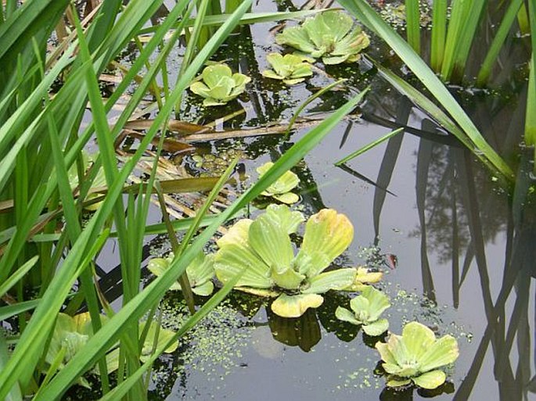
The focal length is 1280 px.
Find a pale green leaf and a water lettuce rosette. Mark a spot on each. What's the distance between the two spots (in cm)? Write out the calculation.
Pale green leaf: at (325, 238), depth ≈ 147.5 cm
Water lettuce rosette: at (282, 261), depth ≈ 146.8 cm
Gap across the image ≈ 5.7 cm
Depth gap = 147.5 − 146.8 = 0.7 cm
Straight-line distance = √(gap across the image² + depth gap²) = √(5.7² + 0.7²) = 5.7 cm
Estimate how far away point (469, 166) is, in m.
1.637
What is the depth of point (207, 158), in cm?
165.9
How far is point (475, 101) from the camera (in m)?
1.754
